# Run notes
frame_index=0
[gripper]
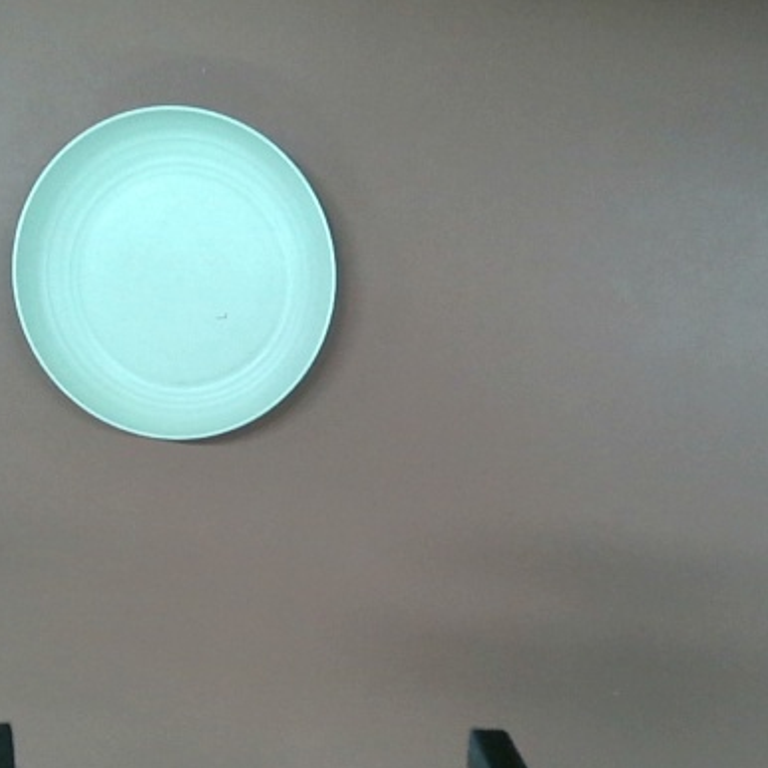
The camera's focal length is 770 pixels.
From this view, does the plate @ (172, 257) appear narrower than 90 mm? no
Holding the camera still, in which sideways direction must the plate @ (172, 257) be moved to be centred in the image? right
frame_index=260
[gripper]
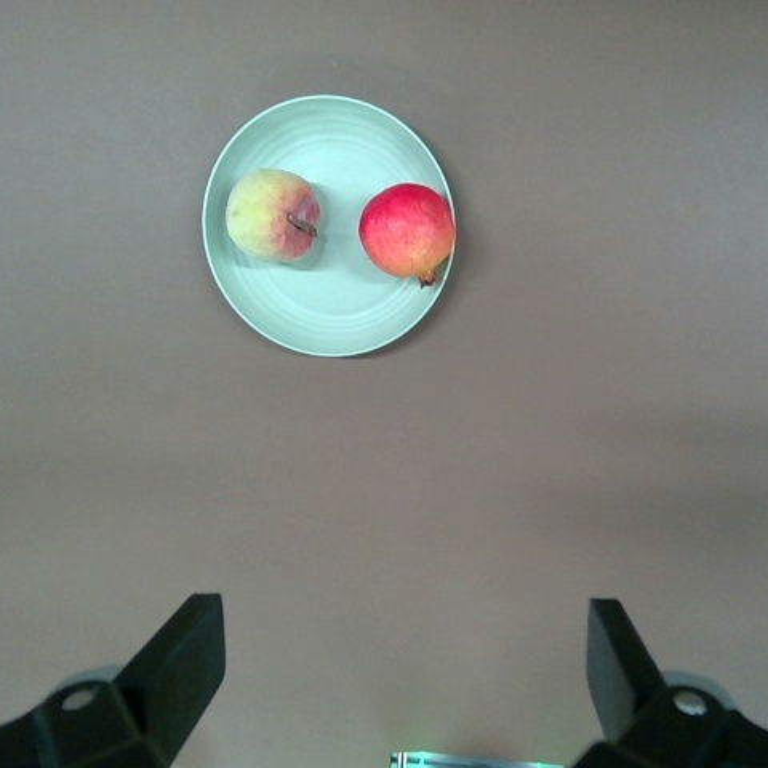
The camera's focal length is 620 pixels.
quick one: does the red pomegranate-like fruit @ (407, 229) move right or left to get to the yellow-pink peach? left
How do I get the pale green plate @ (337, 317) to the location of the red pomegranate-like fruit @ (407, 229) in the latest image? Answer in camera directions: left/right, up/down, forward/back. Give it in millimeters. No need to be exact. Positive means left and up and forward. [-73, 62, -86]
